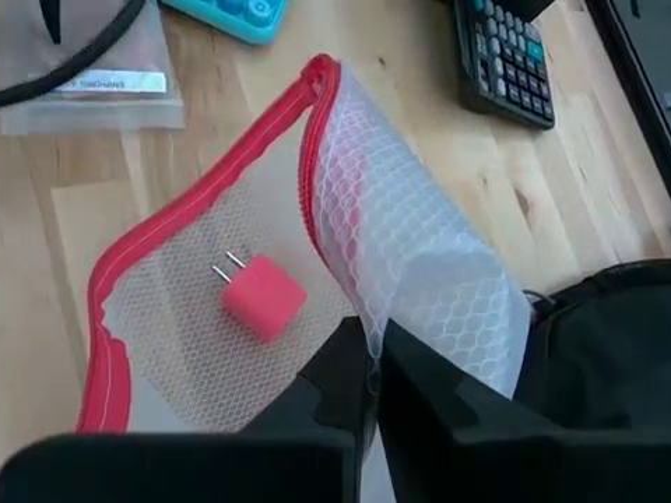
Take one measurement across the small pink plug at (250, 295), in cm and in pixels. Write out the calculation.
Actual span ~ 4.2 cm
Edges: (232, 315), (278, 266)
Span in pixels = sqrt((278 - 232)**2 + (315 - 266)**2) = 67 px
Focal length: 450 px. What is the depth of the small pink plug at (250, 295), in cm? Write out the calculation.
Depth = focal length * actual span / span in pixels = 450 * 4.2 / 67 = 28.2 cm
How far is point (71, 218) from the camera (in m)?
0.258
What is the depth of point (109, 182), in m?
0.271
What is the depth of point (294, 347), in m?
0.289
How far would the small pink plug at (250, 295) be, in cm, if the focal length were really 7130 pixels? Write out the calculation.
Depth = focal length * actual span / span in pixels = 7130 * 4.2 / 67 = 447.0 cm
